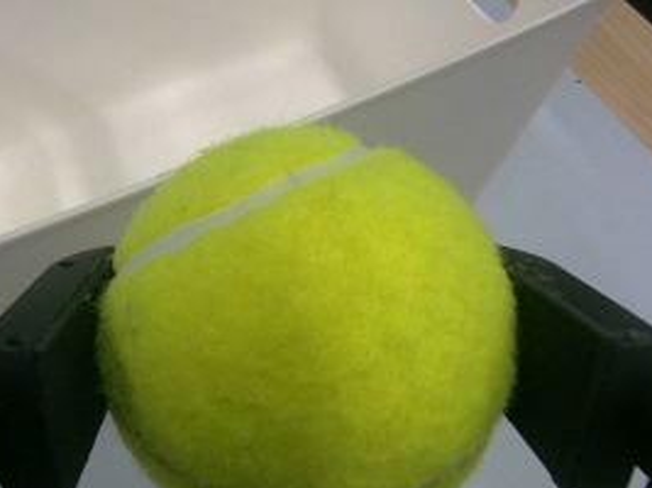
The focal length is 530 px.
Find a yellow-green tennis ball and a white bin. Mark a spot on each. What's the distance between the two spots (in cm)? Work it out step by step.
Yellow-green tennis ball: pixel (306, 306), depth ≈ 6.9 cm
White bin: pixel (28, 106), depth ≈ 28.8 cm
Difference in the image plane ≈ 16.7 cm
Depth difference = 28.8 - 6.9 = 21.9 cm
Distance = √(difference in the image plane² + depth difference²) = √(16.7² + 21.9²) = 27.5 cm
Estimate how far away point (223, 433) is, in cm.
7.2
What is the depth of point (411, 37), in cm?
26.5
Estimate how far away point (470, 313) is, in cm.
7.6
